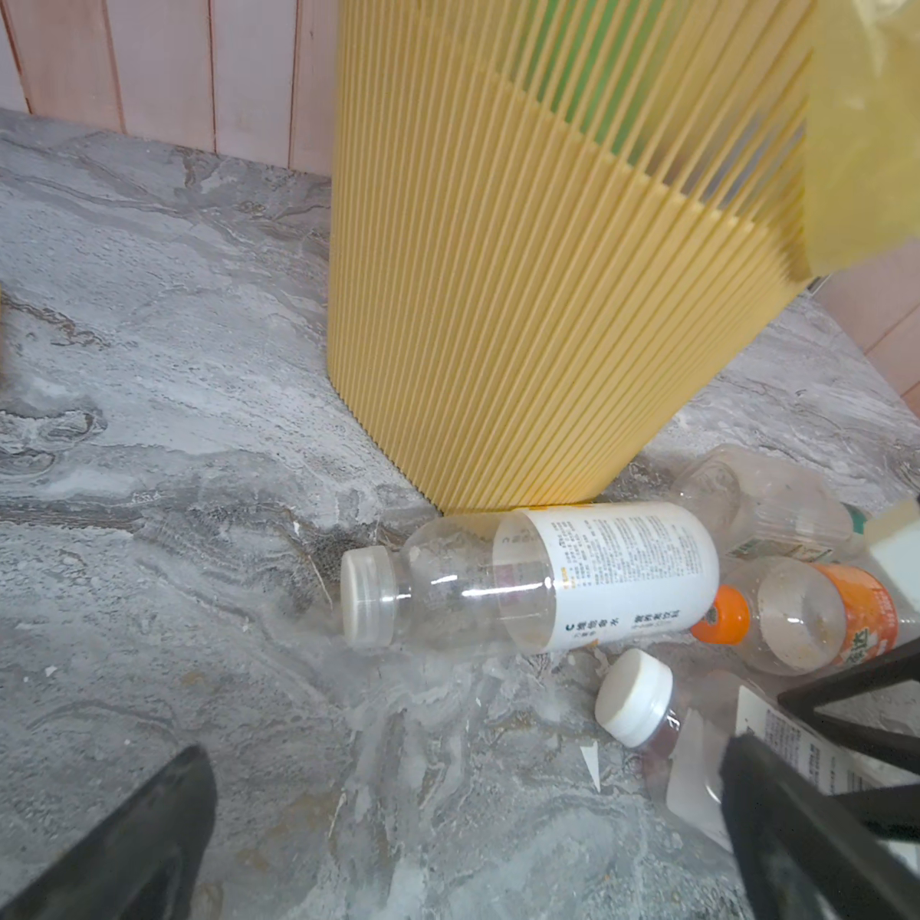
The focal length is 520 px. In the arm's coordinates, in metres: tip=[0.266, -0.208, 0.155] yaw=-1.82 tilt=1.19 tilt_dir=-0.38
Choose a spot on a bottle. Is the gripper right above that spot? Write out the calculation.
Bottle: pixel (531, 579)
Spot straight below the gripper: (358, 852)
Gap right in the picture ≈ 0.056 m
Gap up in the picture ≈ 0.089 m
Picture right, in the arm's axes = (cos(yaw), sin(yaw)) = (cos(-1.82), sin(-1.82)) = (-0.247, -0.969)
Picture up, in the arm's axes = (-sin(yaw), cos(yaw)) = (0.969, -0.247)
Move = gap right × picture right + gap up × picture up = 0.056 × (-0.247, -0.969) + 0.089 × (0.969, -0.247) = (0.072, -0.076) m
New position = tip + move = (0.266, -0.208) + (0.072, -0.076) = (0.338, -0.284) m
Length of the move = √(0.072² + (-0.076)²) = 0.105 m
Lined up (within 0.02 m)? 0.105 ≥ 0.02, so no
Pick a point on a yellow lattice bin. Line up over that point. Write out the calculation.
Yellow lattice bin: pixel (567, 247)
Spot straight below the gripper: (358, 852)
Gap right in the picture ≈ 0.023 m
Gap up in the picture ≈ 0.137 m
Picture right, in the arm's axes = (cos(yaw), sin(yaw)) = (cos(-1.82), sin(-1.82)) = (-0.247, -0.969)
Picture up, in the arm's axes = (-sin(yaw), cos(yaw)) = (0.969, -0.247)
Move = gap right × picture right + gap up × picture up = 0.023 × (-0.247, -0.969) + 0.137 × (0.969, -0.247) = (0.127, -0.056) m
New position = tip + move = (0.266, -0.208) + (0.127, -0.056) = (0.393, -0.264) m
Length of the move = √(0.127² + (-0.056)²) = 0.139 m
Lined up already (within 0.02 m)? 0.139 ≥ 0.02, so no
